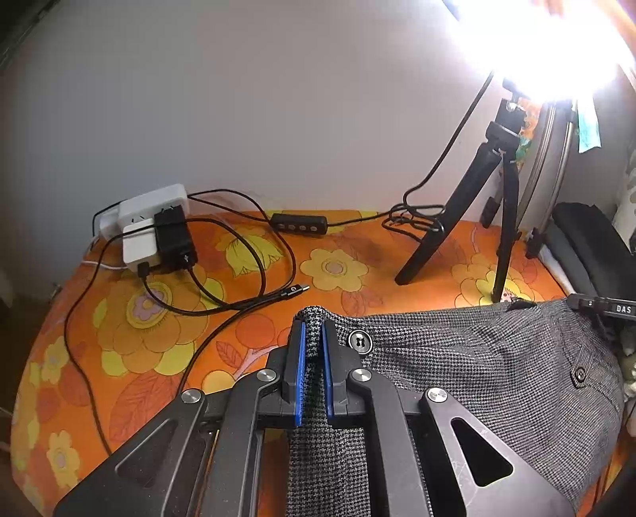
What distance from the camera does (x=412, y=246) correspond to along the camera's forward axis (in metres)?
0.297

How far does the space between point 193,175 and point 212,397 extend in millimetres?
322

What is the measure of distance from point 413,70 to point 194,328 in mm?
379

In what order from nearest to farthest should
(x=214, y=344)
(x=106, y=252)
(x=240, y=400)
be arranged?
(x=240, y=400)
(x=214, y=344)
(x=106, y=252)

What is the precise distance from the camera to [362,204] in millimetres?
348

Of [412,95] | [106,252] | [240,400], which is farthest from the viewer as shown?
[106,252]

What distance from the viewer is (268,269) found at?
25.8 centimetres

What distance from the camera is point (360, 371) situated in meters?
0.080

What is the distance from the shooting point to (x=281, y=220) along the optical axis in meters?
0.298

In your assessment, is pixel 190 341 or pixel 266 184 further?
pixel 266 184

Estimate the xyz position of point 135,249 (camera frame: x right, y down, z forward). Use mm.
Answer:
(-206, -17, 229)

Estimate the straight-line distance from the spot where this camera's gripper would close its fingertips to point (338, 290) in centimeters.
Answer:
11.0

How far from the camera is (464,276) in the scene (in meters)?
0.255

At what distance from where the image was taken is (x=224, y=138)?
27.3 centimetres

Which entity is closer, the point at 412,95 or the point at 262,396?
the point at 262,396

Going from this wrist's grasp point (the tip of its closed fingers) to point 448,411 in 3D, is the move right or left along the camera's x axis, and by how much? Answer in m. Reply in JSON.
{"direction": "right", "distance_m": 0.042}

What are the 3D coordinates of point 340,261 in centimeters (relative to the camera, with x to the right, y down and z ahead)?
(3.1, -0.3, 26.9)

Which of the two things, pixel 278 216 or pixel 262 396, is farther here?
pixel 278 216

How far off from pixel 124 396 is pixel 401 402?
21.6cm

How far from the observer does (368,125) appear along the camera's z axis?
10.60 inches

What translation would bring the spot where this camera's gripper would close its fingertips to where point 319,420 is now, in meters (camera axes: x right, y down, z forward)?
(0.004, 0.044, -0.027)

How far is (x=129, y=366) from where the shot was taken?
161 millimetres

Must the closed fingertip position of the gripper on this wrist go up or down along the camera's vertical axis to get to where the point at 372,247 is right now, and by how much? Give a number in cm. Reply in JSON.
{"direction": "up", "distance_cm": 5.5}

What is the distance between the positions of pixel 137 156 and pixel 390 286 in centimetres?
39.0

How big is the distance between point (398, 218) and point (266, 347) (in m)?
0.177

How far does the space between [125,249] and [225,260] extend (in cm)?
13.0

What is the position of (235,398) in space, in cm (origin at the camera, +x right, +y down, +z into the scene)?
(-2.4, 4.2, 6.5)
